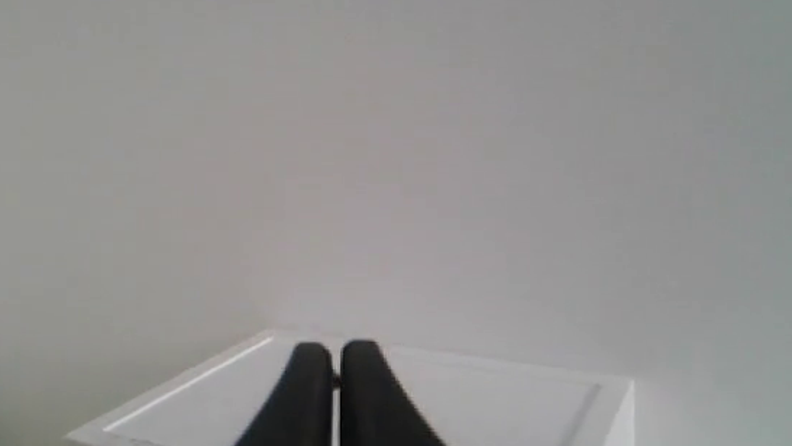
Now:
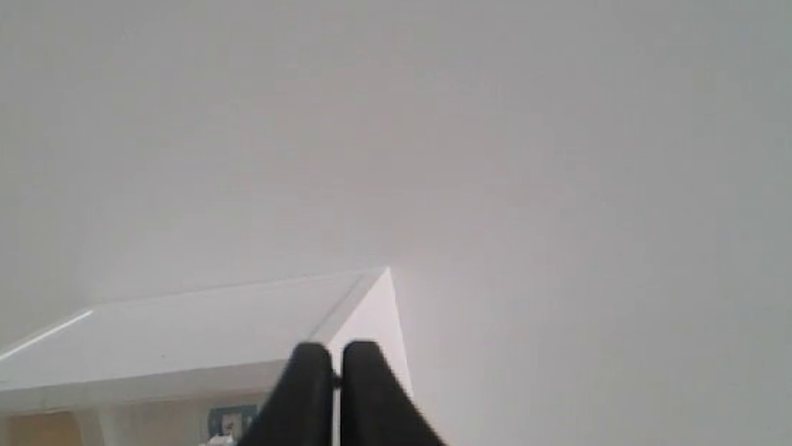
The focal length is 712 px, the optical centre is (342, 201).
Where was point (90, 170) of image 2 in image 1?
[287, 188]
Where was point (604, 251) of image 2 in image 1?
out of view
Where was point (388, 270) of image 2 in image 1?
[631, 387]
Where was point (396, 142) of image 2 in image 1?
[670, 226]
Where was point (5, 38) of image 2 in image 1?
[217, 31]
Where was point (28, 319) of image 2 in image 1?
[207, 328]
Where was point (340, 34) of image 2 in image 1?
[616, 74]
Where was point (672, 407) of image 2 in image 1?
out of view
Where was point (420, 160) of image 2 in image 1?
[702, 255]
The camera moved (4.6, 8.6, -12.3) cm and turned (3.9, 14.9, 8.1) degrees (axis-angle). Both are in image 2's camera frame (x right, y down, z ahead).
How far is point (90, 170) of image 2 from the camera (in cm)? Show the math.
Same point in image 1: (287, 188)
Lens distortion: small
Corrected for the turn = (287, 188) rotated by (-3.9, -14.9, -8.1) degrees = (95, 259)
Parallax in y = 259 - 170 = 89 px
Pixels from centre = 259 - 201 = 58 px
Depth = (focal length * move down - pixels from centre * move ahead) / parallax = (712 * 8.6 - 58 * (-12.3)) / 89 = (6123.2 - (-713.4)) / 89 = 6836.6 / 89 = 76.8 cm
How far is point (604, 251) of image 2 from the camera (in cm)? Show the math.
Same point in image 1: out of view, so can't triangulate
Estimated depth ~ 63.9 cm
